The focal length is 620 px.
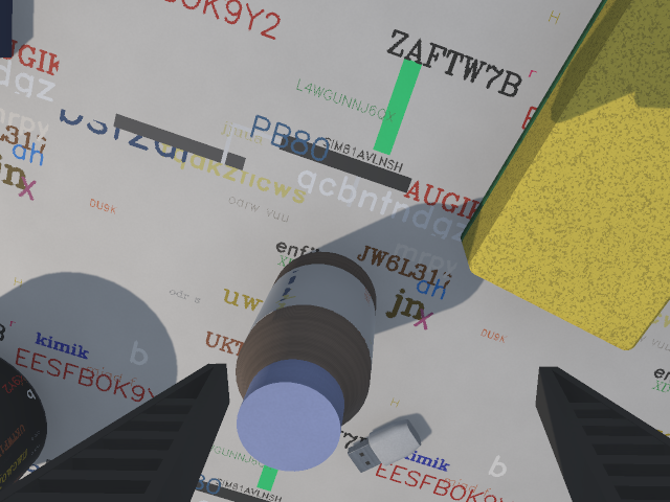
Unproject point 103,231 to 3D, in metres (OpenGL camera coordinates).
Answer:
(-0.096, 0.008, -0.264)

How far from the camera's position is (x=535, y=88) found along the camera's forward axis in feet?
0.748

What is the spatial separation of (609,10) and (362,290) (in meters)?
0.130

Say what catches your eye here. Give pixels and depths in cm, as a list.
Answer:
- bottle (306,362): 18.6 cm
- sponge (633,165): 19.8 cm
- plug (385,446): 27.4 cm

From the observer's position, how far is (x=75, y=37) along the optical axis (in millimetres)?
239

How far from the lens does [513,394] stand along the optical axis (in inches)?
10.65

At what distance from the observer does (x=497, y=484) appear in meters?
0.287

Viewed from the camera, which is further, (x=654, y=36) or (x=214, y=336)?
(x=214, y=336)

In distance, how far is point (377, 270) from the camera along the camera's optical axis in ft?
0.845

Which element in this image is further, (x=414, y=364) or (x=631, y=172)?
(x=414, y=364)

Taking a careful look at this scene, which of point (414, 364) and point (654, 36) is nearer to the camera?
point (654, 36)

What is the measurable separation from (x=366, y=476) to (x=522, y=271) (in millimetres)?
136

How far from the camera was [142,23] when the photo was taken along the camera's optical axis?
0.771 feet

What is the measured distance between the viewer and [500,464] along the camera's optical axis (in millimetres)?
283

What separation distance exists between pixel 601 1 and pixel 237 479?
25.6 centimetres

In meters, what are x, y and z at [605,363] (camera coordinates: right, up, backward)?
(0.117, -0.049, -0.262)

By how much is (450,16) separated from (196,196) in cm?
12.0

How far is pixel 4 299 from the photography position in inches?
10.97
